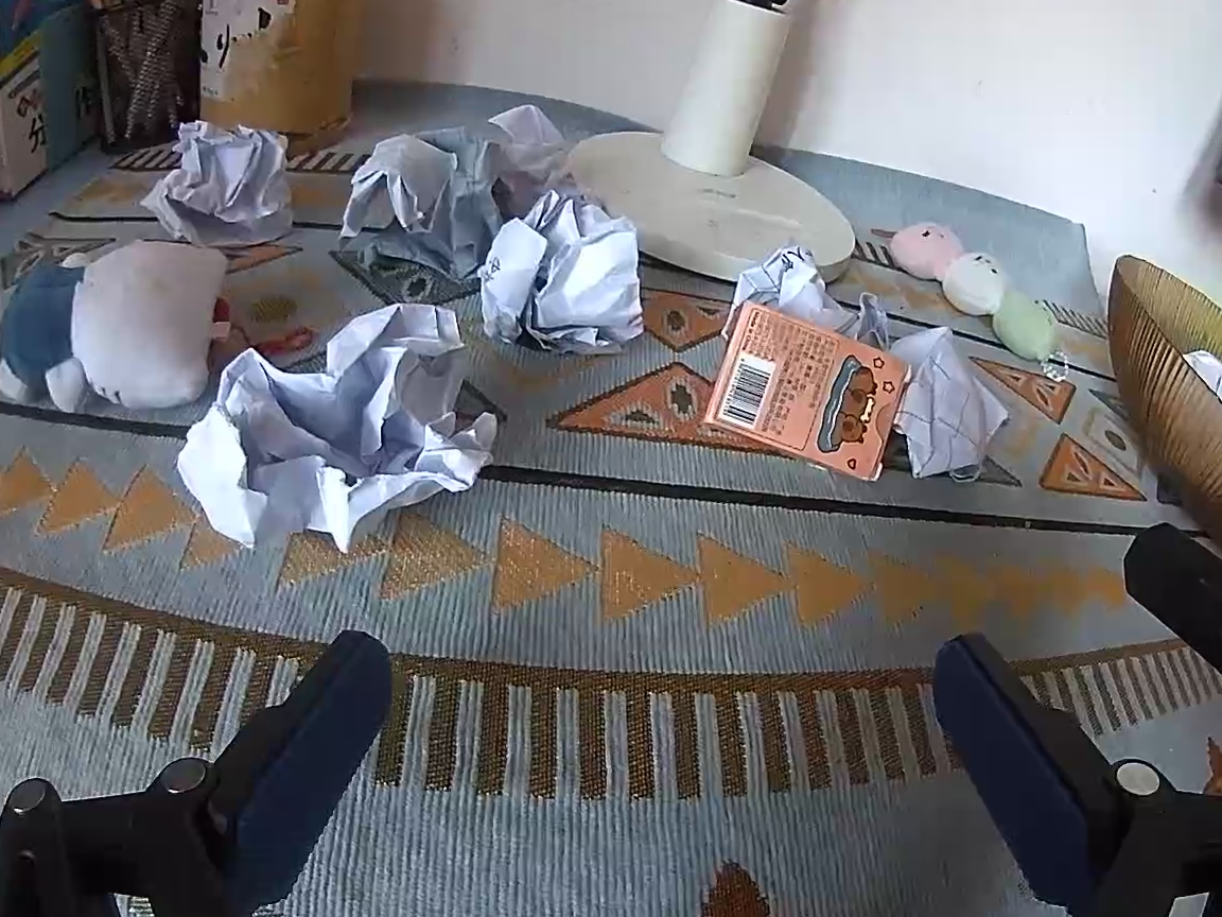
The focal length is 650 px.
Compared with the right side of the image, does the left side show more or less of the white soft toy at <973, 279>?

less

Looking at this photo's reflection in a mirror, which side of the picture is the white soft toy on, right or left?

left

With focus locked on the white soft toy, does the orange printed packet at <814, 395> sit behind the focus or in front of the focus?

in front of the focus

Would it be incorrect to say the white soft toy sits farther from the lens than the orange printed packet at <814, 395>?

no

